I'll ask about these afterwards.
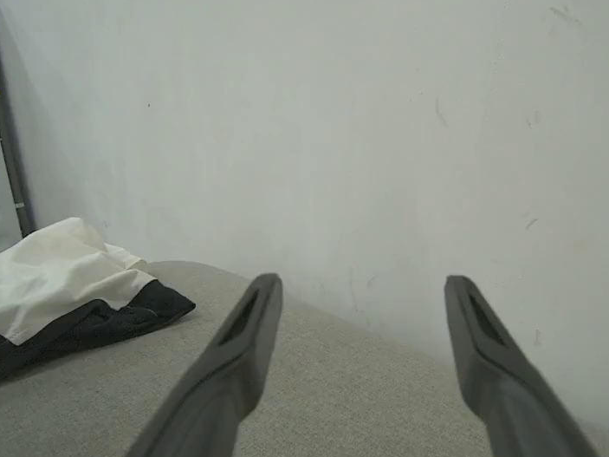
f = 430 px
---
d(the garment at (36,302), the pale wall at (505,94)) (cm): 46.0
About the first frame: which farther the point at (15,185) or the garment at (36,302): point at (15,185)
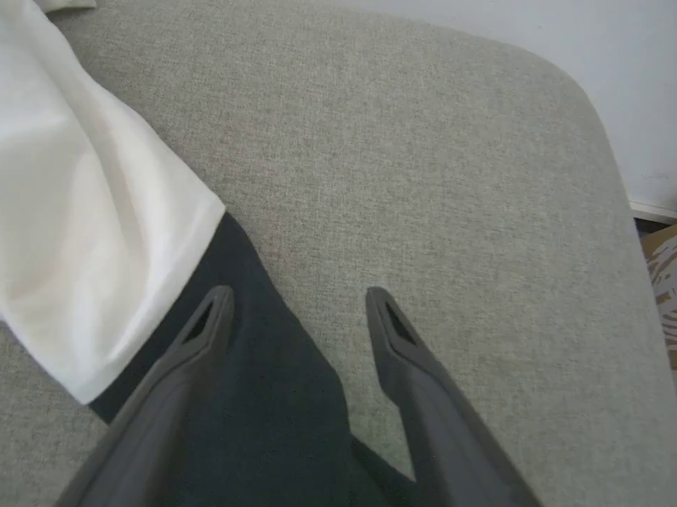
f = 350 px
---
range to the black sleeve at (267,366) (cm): 13.2
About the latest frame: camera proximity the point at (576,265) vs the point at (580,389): point at (580,389)
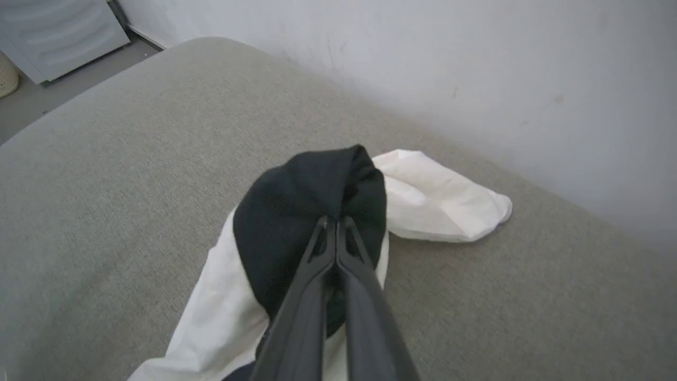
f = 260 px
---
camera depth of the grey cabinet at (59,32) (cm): 123.0
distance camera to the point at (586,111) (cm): 29.3
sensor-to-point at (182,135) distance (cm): 33.0
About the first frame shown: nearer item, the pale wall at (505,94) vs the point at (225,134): pale wall at (505,94)
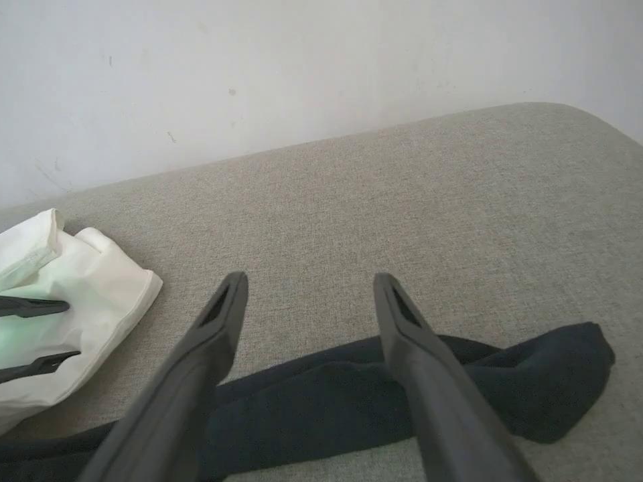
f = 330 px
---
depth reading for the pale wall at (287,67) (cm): 46.3
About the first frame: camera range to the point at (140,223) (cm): 102.8
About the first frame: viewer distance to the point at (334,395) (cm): 33.6
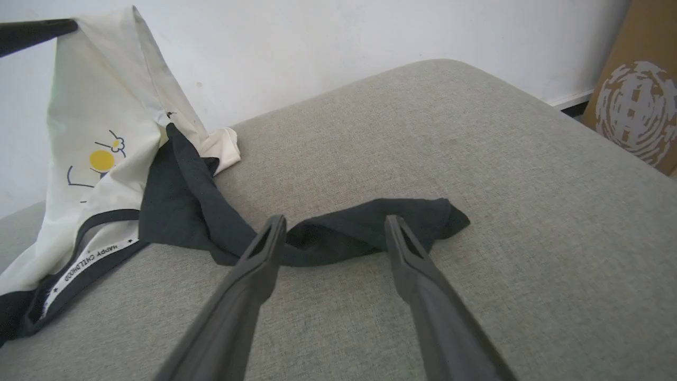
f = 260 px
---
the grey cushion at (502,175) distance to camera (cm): 21.5
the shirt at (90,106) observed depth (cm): 25.6
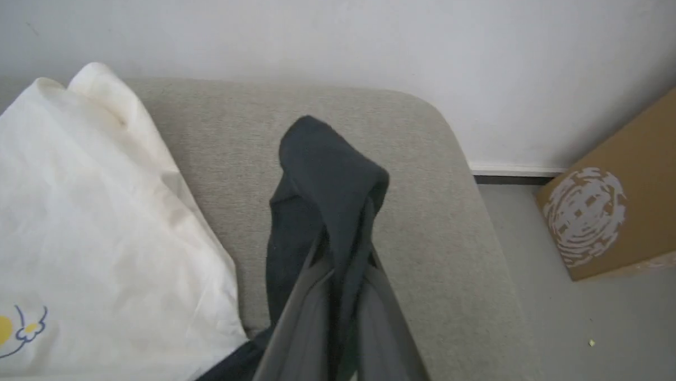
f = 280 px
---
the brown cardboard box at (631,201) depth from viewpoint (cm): 49.6
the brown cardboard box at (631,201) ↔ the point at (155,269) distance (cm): 75.8
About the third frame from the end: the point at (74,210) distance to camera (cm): 39.1
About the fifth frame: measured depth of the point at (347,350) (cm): 15.5
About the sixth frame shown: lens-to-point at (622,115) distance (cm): 54.0
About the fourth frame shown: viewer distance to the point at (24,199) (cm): 60.8
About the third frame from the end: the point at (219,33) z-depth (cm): 43.0
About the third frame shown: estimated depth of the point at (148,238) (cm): 24.5
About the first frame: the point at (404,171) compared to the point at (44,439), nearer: point at (44,439)
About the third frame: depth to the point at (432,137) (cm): 33.7
